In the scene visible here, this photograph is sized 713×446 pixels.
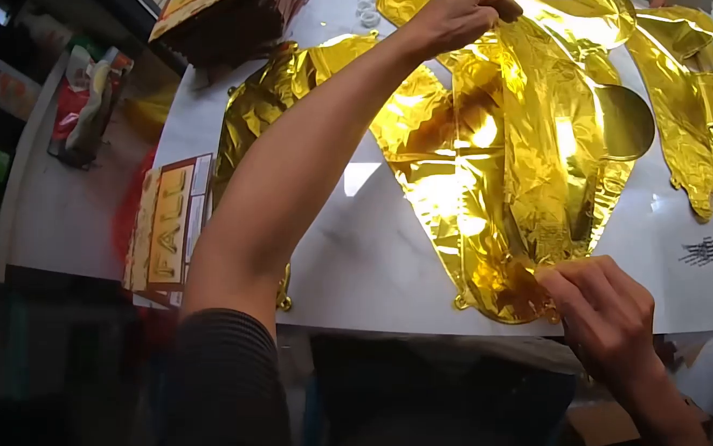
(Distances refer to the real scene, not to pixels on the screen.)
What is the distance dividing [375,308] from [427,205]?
126 millimetres

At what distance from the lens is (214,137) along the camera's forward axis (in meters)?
0.46

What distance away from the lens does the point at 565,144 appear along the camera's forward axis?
28.5 cm

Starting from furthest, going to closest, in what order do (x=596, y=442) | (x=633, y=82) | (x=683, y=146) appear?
(x=596, y=442) > (x=633, y=82) > (x=683, y=146)

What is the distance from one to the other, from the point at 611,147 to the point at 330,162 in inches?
11.54

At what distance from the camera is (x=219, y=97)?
484 mm

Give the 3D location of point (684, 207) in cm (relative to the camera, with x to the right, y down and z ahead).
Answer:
(41.6, -4.5, 27.3)

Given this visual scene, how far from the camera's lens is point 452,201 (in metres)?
0.35

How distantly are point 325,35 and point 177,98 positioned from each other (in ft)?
0.95

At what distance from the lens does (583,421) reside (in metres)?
0.52

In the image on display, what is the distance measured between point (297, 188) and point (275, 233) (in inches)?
1.39

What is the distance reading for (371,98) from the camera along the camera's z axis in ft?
0.87

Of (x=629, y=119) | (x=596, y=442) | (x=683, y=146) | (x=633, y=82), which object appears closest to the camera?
(x=629, y=119)

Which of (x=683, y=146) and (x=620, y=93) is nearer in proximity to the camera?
(x=620, y=93)

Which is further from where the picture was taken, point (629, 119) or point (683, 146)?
point (683, 146)

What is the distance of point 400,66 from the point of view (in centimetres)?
27.0

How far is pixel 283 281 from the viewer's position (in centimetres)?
37.7

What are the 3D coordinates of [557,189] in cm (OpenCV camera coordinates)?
(18.9, -3.8, 27.6)

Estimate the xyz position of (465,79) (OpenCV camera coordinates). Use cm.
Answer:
(13.0, -19.1, 38.7)

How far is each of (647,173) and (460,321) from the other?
313mm

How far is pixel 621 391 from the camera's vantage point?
0.19 meters

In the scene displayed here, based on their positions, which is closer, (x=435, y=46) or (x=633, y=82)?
(x=435, y=46)

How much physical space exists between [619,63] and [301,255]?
1.838ft
